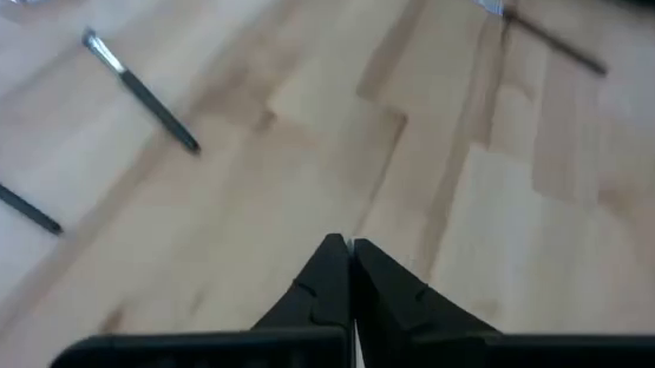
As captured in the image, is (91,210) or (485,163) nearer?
(91,210)

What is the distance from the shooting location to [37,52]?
0.251 m

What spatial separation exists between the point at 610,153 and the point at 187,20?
32.5 centimetres

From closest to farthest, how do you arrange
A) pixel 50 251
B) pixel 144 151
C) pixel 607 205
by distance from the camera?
pixel 50 251 → pixel 144 151 → pixel 607 205

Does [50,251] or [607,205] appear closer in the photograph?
[50,251]

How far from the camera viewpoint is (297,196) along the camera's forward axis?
0.218m

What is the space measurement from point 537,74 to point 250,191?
0.250 metres

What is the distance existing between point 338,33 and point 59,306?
257mm

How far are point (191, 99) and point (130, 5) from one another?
0.374 ft

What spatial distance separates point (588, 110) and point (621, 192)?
7.5 centimetres

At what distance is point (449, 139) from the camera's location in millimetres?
258

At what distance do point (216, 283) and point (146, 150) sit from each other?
0.093 metres

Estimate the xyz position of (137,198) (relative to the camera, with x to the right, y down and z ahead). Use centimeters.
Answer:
(-10.3, 0.8, 20.3)

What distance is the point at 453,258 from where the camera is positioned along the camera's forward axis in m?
0.210

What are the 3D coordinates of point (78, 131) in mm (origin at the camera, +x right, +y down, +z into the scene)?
(-148, -31, 221)

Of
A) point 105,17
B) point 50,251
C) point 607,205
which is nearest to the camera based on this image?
point 50,251

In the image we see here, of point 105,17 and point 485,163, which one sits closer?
point 485,163

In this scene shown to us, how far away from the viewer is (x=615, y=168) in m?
0.265

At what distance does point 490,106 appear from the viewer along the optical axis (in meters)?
0.281

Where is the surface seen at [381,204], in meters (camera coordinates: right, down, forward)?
(0.031, 0.012, 0.223)

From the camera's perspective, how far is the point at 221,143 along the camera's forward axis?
0.231 metres

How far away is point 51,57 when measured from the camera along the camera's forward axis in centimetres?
25.1

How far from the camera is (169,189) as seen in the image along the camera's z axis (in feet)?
0.687
